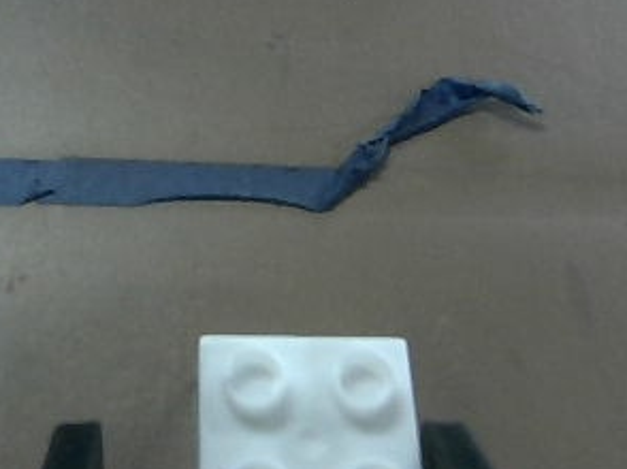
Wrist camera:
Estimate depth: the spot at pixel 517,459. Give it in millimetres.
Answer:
About 171mm
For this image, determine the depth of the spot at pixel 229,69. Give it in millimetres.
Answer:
About 199mm
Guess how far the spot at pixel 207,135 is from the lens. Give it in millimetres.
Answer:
About 191mm
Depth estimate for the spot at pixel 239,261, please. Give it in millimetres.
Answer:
About 180mm
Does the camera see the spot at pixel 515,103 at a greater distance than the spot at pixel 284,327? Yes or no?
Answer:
Yes
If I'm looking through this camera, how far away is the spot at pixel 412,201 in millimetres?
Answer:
About 191mm
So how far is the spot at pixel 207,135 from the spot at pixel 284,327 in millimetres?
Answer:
About 41mm
